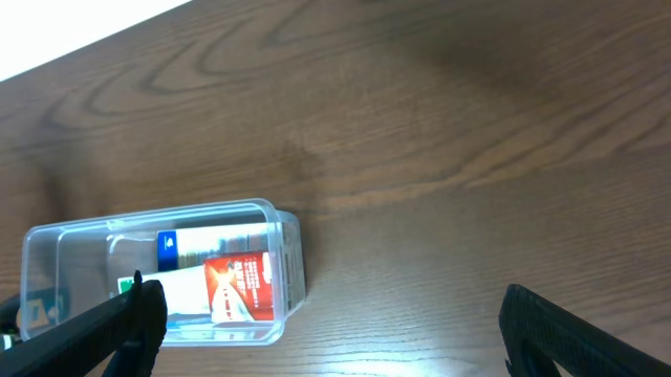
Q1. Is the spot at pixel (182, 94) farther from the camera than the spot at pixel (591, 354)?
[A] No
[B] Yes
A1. [B]

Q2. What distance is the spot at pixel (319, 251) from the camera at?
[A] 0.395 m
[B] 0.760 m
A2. [A]

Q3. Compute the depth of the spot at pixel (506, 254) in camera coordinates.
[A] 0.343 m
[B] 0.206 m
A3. [A]

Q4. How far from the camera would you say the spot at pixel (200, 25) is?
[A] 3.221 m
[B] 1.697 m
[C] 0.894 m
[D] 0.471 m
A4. [D]

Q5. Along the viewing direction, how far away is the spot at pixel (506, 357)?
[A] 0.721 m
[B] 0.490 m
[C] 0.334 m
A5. [C]

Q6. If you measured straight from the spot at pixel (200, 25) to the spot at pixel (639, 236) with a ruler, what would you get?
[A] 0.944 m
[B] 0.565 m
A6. [B]

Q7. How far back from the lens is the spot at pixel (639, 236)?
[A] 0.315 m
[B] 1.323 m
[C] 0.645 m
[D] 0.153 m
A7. [A]

